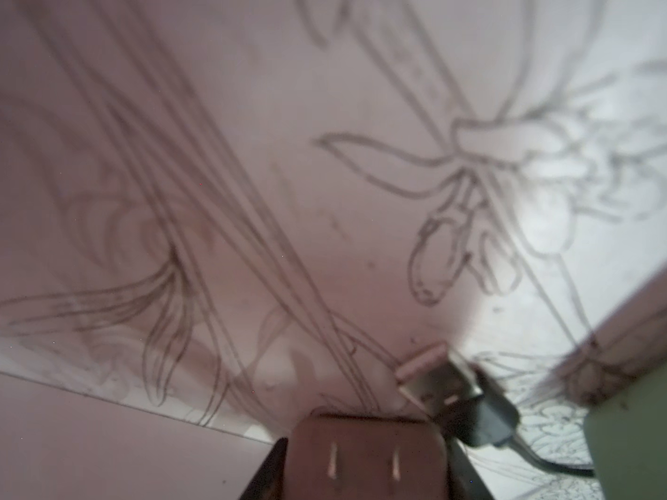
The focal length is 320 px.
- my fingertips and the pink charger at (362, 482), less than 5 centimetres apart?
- yes
